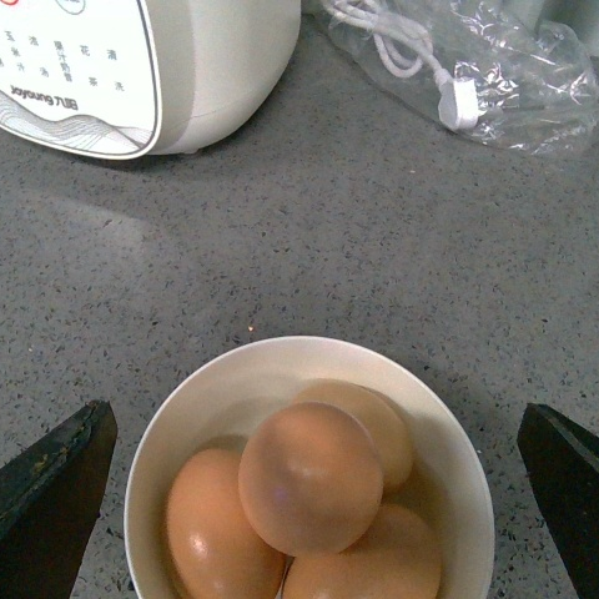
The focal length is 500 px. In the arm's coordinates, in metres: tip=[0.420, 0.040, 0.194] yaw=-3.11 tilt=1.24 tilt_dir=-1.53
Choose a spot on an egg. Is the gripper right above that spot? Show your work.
Egg: pixel (311, 468)
Where the gripper would land: (303, 483)
Offset right in the image: about 0.002 m
Offset up in the image: about 0.003 m
Image right, in the arm's axes = (cos(yaw), sin(yaw)) = (cos(-3.11), sin(-3.11)) = (-1.000, -0.032)
Image up, in the arm's axes = (-sin(yaw), cos(yaw)) = (0.032, -1.000)
Move = offset right * image right + offset up * image up = 0.002 * (-1.000, -0.032) + 0.003 * (0.032, -1.000) = (-0.002, -0.003) m
Target = tip + move = (0.420, 0.040) + (-0.002, -0.003) = (0.418, 0.037) m
Length of the move = sqrt((-0.002)^2 + (-0.003)^2) = 0.004 m
Lined up (within 0.02 m)? 0.004 < 0.02, so yes
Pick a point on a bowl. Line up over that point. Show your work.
Bowl: pixel (220, 404)
Where the gripper would land: (303, 483)
Offset right in the image: about -0.029 m
Offset up in the image: about 0.049 m
Image right, in the arm's axes = (cos(yaw), sin(yaw)) = (cos(-3.11), sin(-3.11)) = (-1.000, -0.032)
Image up, in the arm's axes = (-sin(yaw), cos(yaw)) = (0.032, -1.000)
Move = offset right * image right + offset up * image up = -0.029 * (-1.000, -0.032) + 0.049 * (0.032, -1.000) = (0.031, -0.048) m
Target = tip + move = (0.420, 0.040) + (0.031, -0.048) = (0.451, -0.008) m
Length of the move = sqrt(0.031^2 + (-0.048)^2) = 0.057 m
Already lined up (within 0.02 m)? 0.057 >= 0.02, so no
